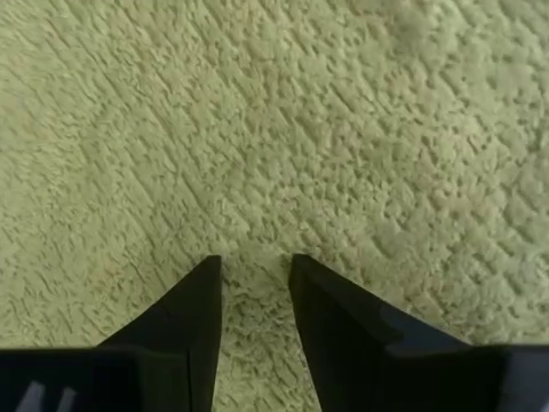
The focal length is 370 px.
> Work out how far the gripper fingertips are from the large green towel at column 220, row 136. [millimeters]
40 mm.
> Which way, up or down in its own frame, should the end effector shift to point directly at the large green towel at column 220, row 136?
Up.
